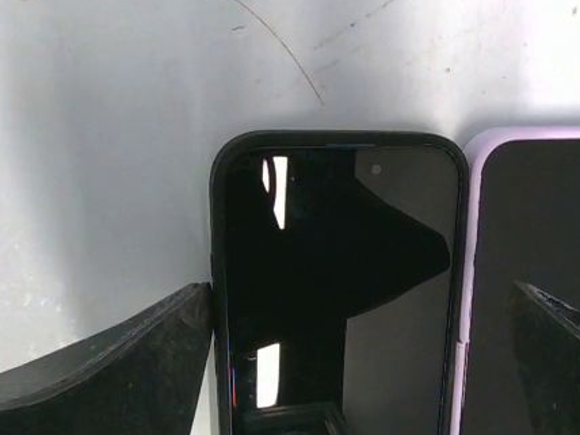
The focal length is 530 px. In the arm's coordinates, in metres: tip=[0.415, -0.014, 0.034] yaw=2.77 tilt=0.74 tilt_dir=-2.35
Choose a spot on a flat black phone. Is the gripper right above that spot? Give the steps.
Flat black phone: at (332, 313)
Going straight down, the gripper lands at: (344, 279)
Error right in the image ≈ -0.005 m
Error up in the image ≈ -0.010 m
Image right, in the arm's axes = (cos(yaw), sin(yaw)) = (cos(2.77), sin(2.77)) = (-0.932, 0.363)
Image up, in the arm's axes = (-sin(yaw), cos(yaw)) = (-0.363, -0.932)
Move = error right × image right + error up × image up = -0.005 × (-0.932, 0.363) + (-0.010) × (-0.363, -0.932) = (0.008, 0.008) m
New position = tip + move = (0.415, -0.014) + (0.008, 0.008) = (0.423, -0.006) m
Length of the move = √(0.008² + 0.008²) = 0.011 m
Lined up (within 0.02 m)? 0.011 < 0.02, so yes
